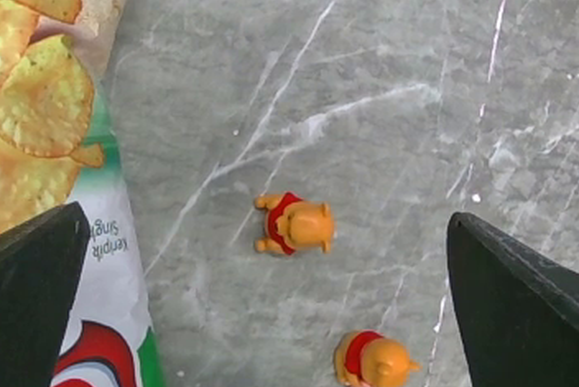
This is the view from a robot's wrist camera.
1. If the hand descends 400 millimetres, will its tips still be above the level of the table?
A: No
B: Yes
A: No
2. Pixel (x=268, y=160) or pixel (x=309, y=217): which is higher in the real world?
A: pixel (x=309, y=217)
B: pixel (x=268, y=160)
A: pixel (x=309, y=217)
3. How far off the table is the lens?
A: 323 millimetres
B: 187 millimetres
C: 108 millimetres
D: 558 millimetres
A: 323 millimetres
